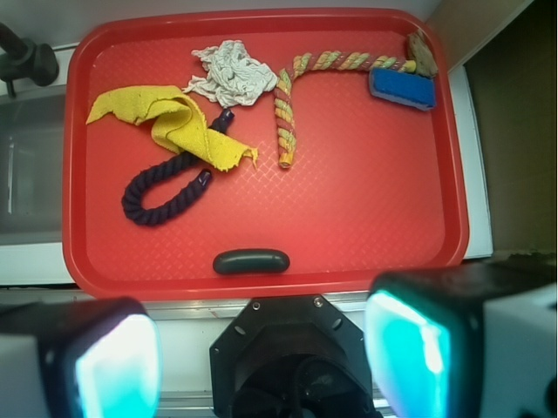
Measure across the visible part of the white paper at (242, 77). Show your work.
Actual span ≈ 8.4 cm
Edge pixels: (201, 62), (271, 89)
Apparent span = √((271 − 201)² + (89 − 62)²) = 75 px
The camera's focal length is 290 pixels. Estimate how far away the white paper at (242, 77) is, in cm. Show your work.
Distance = focal length × actual span ÷ apparent span = 290 × 8.4 ÷ 75 = 32.5 cm
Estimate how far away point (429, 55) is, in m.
0.30
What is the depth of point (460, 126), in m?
0.32
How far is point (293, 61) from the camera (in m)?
0.30
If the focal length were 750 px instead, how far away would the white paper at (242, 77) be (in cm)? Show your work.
Distance = focal length × actual span ÷ apparent span = 750 × 8.4 ÷ 75 = 84.0 cm
